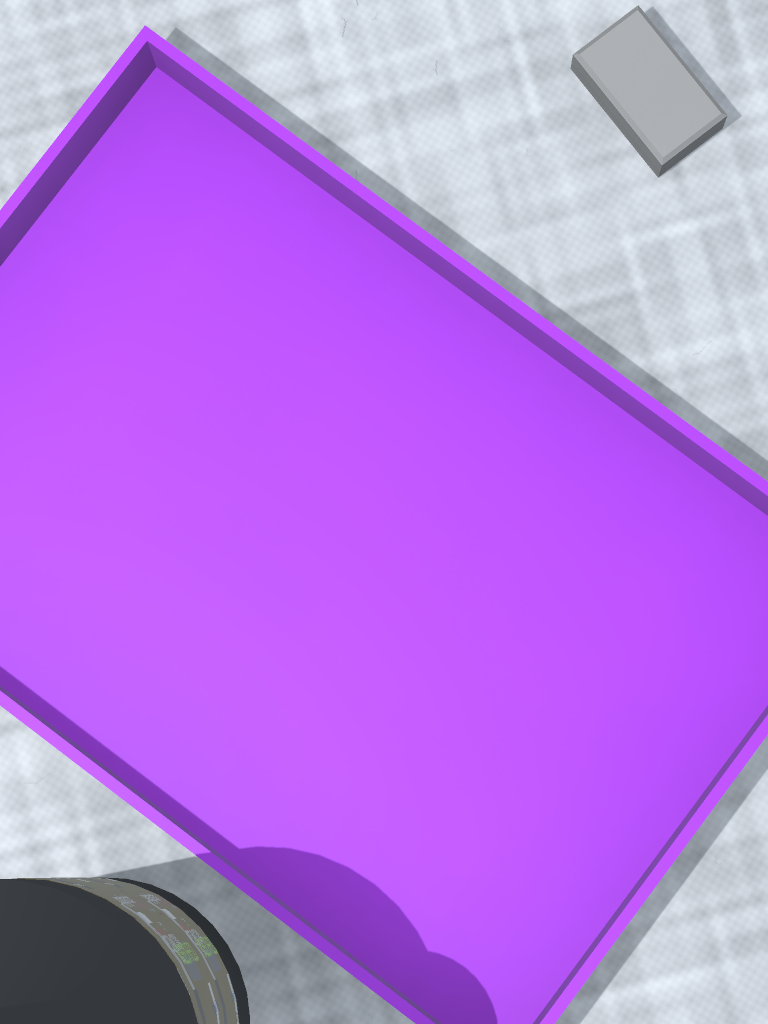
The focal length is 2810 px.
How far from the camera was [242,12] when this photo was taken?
0.769 meters

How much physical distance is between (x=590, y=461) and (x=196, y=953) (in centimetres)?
18.3

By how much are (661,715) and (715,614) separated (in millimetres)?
30

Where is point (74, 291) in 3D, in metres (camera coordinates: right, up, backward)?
(-0.083, 0.059, -0.757)

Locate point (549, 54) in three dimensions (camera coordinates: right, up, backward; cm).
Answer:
(4.5, 12.4, -76.5)

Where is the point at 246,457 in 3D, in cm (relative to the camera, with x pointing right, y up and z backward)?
(-3.7, 1.5, -75.0)

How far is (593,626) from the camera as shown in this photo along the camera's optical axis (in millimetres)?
742

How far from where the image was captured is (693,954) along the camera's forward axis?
734 millimetres

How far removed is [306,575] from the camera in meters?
0.745

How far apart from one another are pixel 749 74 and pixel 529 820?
210 mm

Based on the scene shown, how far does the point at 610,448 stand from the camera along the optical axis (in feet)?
2.455

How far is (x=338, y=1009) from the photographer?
28.89 inches

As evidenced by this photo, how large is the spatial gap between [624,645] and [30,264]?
189 millimetres

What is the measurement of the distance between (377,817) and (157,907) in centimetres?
9.6

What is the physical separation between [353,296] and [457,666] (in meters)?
0.103

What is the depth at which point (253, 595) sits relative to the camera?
0.745 meters

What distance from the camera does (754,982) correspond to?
73.3 centimetres

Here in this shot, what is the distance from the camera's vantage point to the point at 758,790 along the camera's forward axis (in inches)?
29.09
